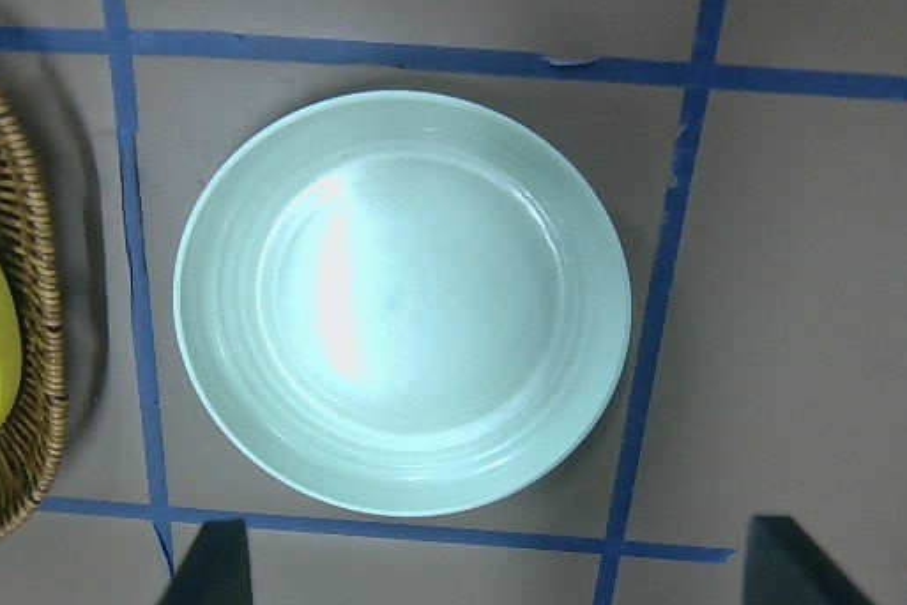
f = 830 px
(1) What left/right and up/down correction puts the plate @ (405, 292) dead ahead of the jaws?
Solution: You'd go 3.0 centimetres left and 1.3 centimetres up.
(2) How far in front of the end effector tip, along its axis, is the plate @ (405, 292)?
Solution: About 21.9 centimetres, forward only.
